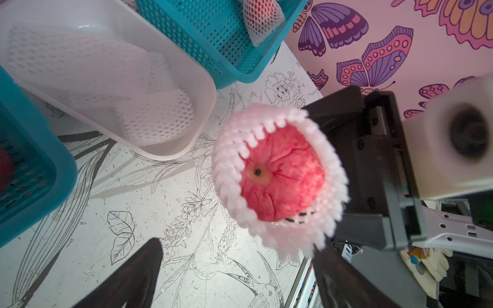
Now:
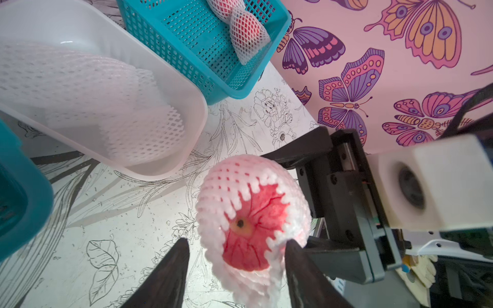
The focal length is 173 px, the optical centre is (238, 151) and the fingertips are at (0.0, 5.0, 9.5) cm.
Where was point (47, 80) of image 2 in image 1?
[68, 64]
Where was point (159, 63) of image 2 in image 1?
[169, 46]
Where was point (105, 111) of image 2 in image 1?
[121, 94]
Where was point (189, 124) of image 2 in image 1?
[199, 107]
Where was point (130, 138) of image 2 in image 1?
[143, 120]
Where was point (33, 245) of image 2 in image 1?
[64, 211]
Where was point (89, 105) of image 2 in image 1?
[106, 88]
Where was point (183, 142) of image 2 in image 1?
[192, 125]
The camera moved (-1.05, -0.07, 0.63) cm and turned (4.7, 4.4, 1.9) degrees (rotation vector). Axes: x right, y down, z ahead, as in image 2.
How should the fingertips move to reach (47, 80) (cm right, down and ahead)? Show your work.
Same point in image 1: (68, 64)
Lens distortion: small
Corrected for the turn = (68, 64) rotated by (-4.7, -4.4, -1.9) degrees = (44, 81)
Disparity in x = 44 − 47 = -3 px, too small to triangulate
Estimated depth ≈ 19.1 cm
Right of the camera ≈ -21.1 cm
Down from the camera ≈ -7.4 cm
From the fingertips = (right, down, depth) − fingertips = (-21.1, -7.4, 19.1) − (0.0, 5.0, 9.5) = (-21.1, -12.4, 9.6) cm
If I closed now, would that point be between the fingertips? no
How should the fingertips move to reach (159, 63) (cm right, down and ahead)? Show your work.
Same point in image 1: (169, 46)
Lens distortion: small
Corrected for the turn = (169, 46) rotated by (-4.7, -4.4, -1.9) degrees = (153, 64)
Disparity in x = 153 − 159 = -6 px, too small to triangulate
Estimated depth ≈ 25.9 cm
Right of the camera ≈ -11.8 cm
Down from the camera ≈ -12.3 cm
From the fingertips = (right, down, depth) − fingertips = (-11.8, -12.3, 25.9) − (0.0, 5.0, 9.5) = (-11.8, -17.3, 16.4) cm
If I closed now, would that point be between the fingertips? no
